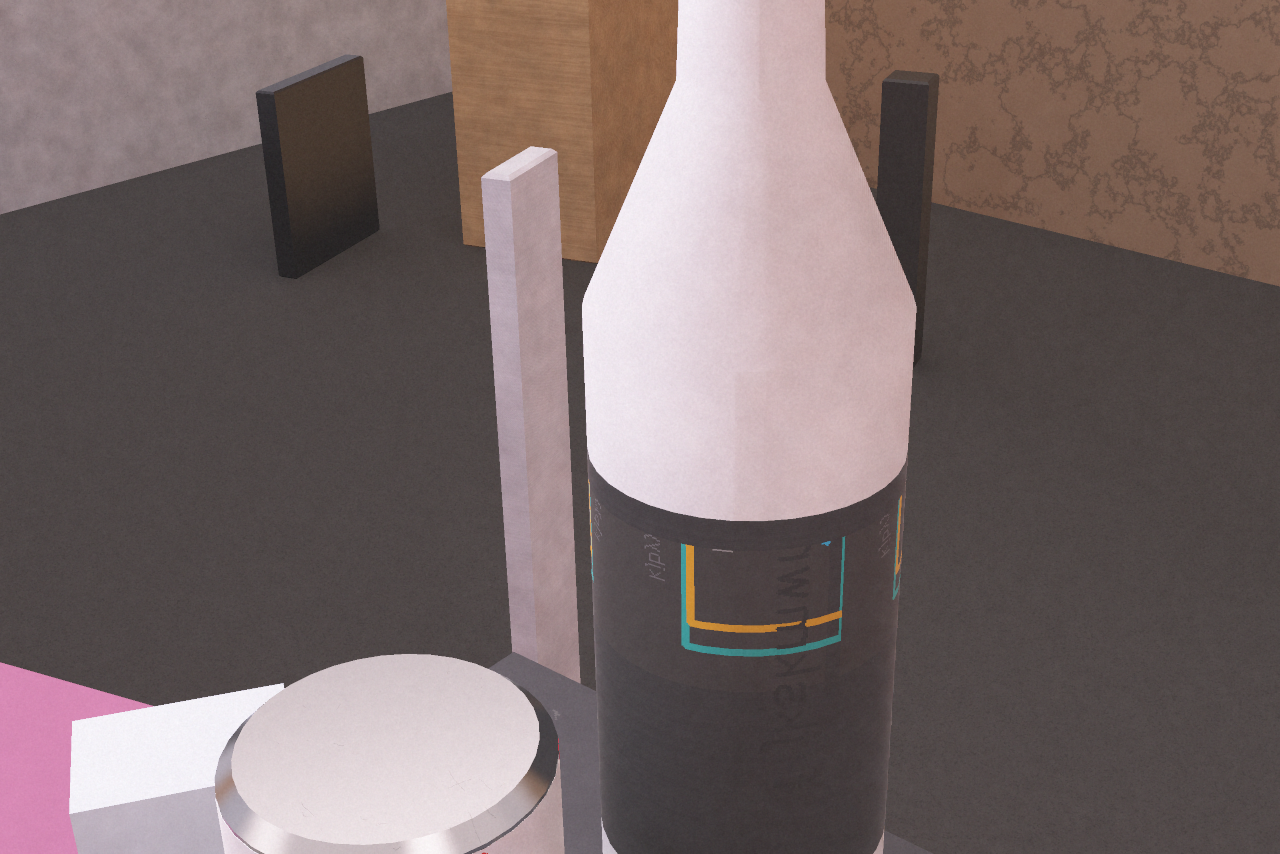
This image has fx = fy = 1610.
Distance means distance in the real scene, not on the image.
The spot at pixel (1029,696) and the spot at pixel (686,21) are 1.75 metres apart.
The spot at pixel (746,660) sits 0.37 metres from the camera.
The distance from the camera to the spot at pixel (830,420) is 0.34 metres.
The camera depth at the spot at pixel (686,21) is 0.33 metres.
